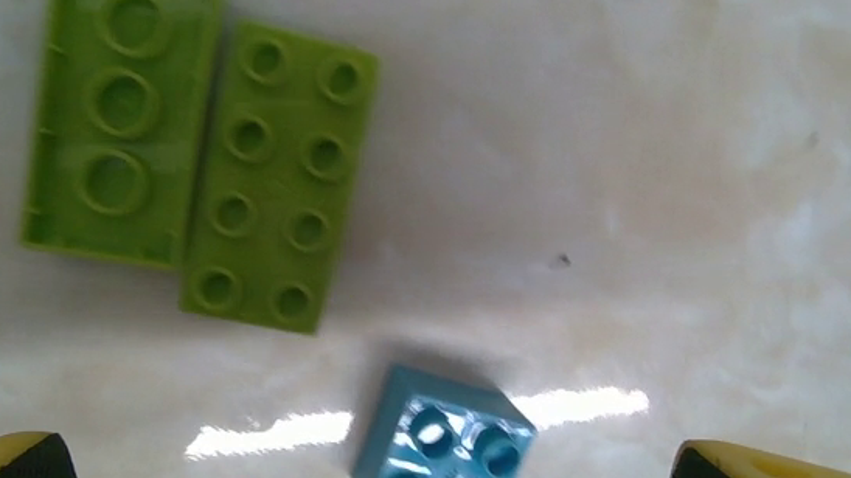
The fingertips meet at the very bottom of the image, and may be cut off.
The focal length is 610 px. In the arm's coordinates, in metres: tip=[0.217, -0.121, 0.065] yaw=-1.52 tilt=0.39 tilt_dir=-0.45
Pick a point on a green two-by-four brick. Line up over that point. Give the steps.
Green two-by-four brick: pixel (281, 177)
Going straight down, the gripper lands at: (324, 358)
Error right in the picture: about -0.010 m
Error up in the picture: about 0.044 m
Picture right, in the arm's axes = (cos(yaw), sin(yaw)) = (cos(-1.52), sin(-1.52)) = (0.051, -0.999)
Picture up, in the arm's axes = (-sin(yaw), cos(yaw)) = (0.999, 0.051)
Move = error right * picture right + error up * picture up = -0.010 * (0.051, -0.999) + 0.044 * (0.999, 0.051) = (0.043, 0.012) m
Goal = tip + move = (0.217, -0.121) + (0.043, 0.012) = (0.260, -0.109) m
Length of the move = sqrt(0.043^2 + 0.012^2) = 0.045 m
Lined up before moving (within 0.02 m)? 0.045 >= 0.02, so no
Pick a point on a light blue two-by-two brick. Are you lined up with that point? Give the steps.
Light blue two-by-two brick: pixel (443, 458)
Going straight down, the gripper lands at: (324, 358)
Error right in the picture: about 0.023 m
Error up in the picture: about -0.017 m
Picture right, in the arm's axes = (cos(yaw), sin(yaw)) = (cos(-1.52), sin(-1.52)) = (0.051, -0.999)
Picture up, in the arm's axes = (-sin(yaw), cos(yaw)) = (0.999, 0.051)
Move = error right * picture right + error up * picture up = 0.023 * (0.051, -0.999) + (-0.017) * (0.999, 0.051) = (-0.016, -0.024) m
Goal = tip + move = (0.217, -0.121) + (-0.016, -0.024) = (0.201, -0.145) m
Length of the move = sqrt((-0.016)^2 + (-0.024)^2) = 0.029 m
Lined up (within 0.02 m)? 0.029 >= 0.02, so no
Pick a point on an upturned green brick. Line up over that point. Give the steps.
Upturned green brick: pixel (123, 100)
Going straight down, the gripper lands at: (324, 358)
Error right in the picture: about -0.042 m
Error up in the picture: about 0.059 m
Picture right, in the arm's axes = (cos(yaw), sin(yaw)) = (cos(-1.52), sin(-1.52)) = (0.051, -0.999)
Picture up, in the arm's axes = (-sin(yaw), cos(yaw)) = (0.999, 0.051)
Move = error right * picture right + error up * picture up = -0.042 * (0.051, -0.999) + 0.059 * (0.999, 0.051) = (0.057, 0.045) m
Goal = tip + move = (0.217, -0.121) + (0.057, 0.045) = (0.274, -0.076) m
Length of the move = sqrt(0.057^2 + 0.045^2) = 0.073 m
Lined up before moving (within 0.02 m)? 0.073 >= 0.02, so no
